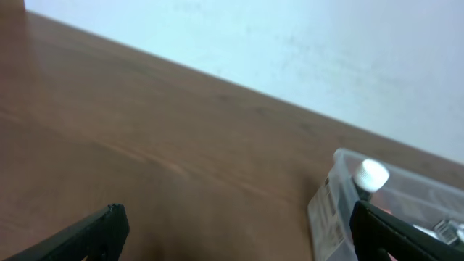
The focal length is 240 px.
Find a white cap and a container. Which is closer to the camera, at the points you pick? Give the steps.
White cap: pixel (371, 177), depth ≈ 24.2 cm
Container: pixel (421, 200), depth ≈ 32.6 cm
Comparison: 24.2 < 32.6
Closer: white cap
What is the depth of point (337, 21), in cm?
50.3
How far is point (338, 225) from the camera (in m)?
0.246
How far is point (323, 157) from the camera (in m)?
0.460
